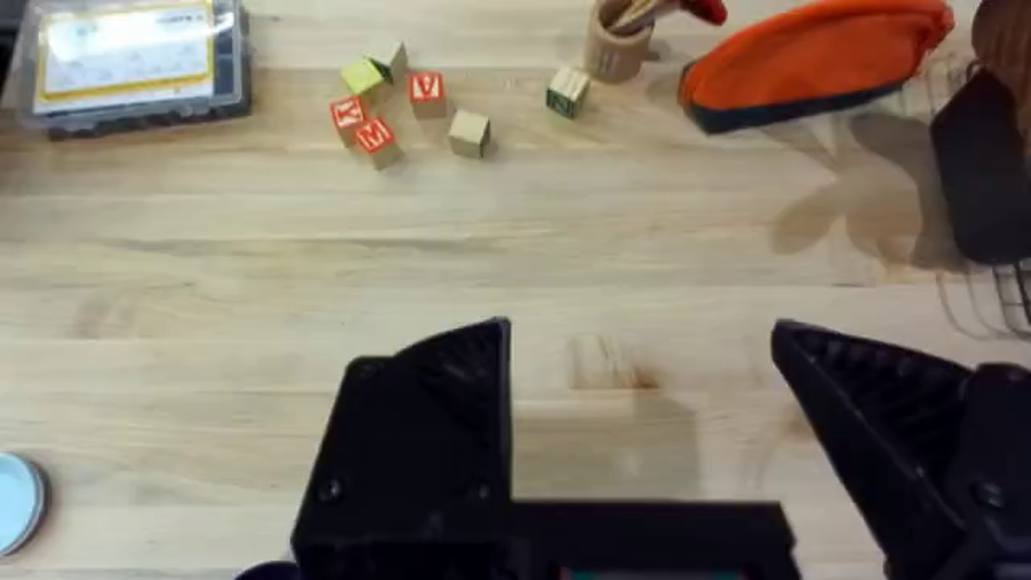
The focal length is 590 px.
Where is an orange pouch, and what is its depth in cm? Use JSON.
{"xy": [832, 53], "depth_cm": 51.5}
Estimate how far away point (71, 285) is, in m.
0.523
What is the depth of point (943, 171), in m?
0.530
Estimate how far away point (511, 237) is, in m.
0.534
